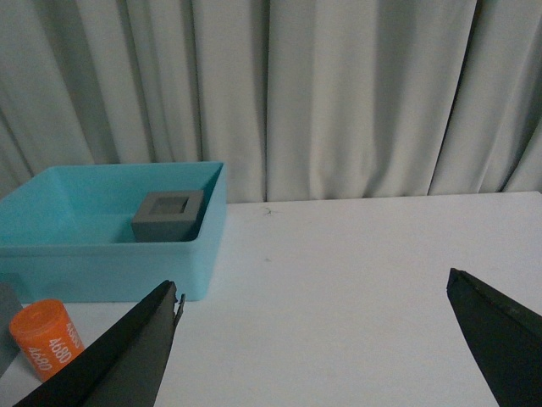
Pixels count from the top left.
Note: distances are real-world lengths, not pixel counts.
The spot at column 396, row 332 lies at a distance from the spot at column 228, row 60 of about 44.7 cm.
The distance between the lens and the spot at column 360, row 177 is 65.7 cm.
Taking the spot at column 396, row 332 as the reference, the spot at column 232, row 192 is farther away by 25.3 cm.
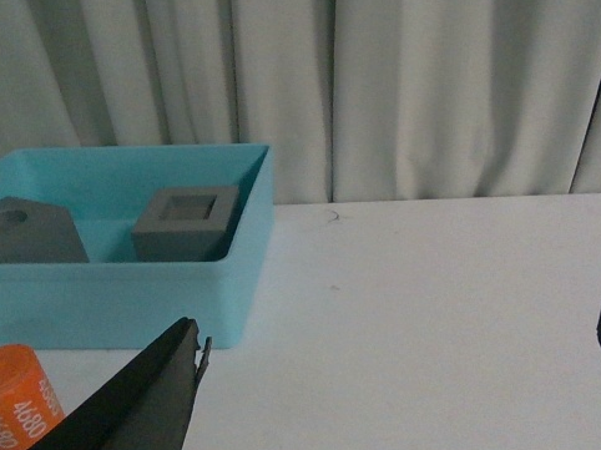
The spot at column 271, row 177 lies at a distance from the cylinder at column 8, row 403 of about 35.1 cm.
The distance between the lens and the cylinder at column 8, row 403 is 34.1 cm.
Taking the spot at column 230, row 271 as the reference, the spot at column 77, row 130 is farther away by 22.4 cm.
